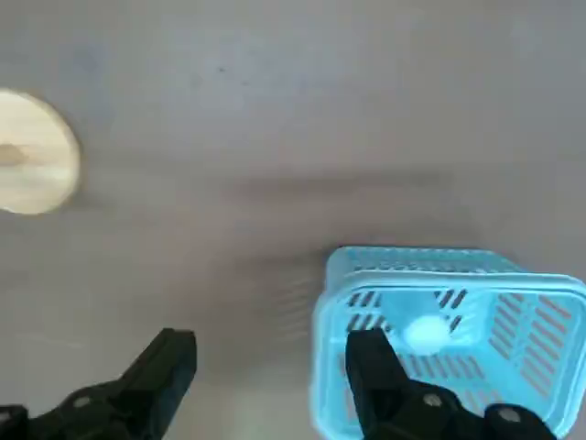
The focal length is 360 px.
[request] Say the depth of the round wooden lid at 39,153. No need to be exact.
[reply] About 43 centimeters.
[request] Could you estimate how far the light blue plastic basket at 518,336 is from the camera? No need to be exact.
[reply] About 44 centimeters.
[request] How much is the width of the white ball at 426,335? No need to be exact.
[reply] About 5 centimeters.
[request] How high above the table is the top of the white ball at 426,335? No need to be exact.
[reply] About 9 centimeters.
